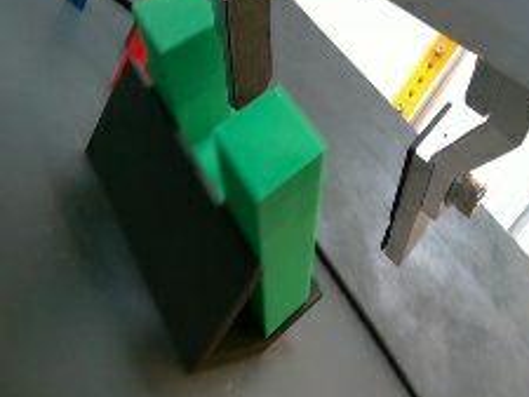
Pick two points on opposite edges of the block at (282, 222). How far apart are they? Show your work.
Physical size: about 9.8 cm
Edge pixels: (264, 94), (295, 310)
Apparent size = sqrt((295 - 264)^2 + (310 - 94)^2) = 218 px
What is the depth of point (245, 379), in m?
0.184
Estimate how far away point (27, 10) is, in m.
0.259
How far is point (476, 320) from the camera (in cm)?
36.7
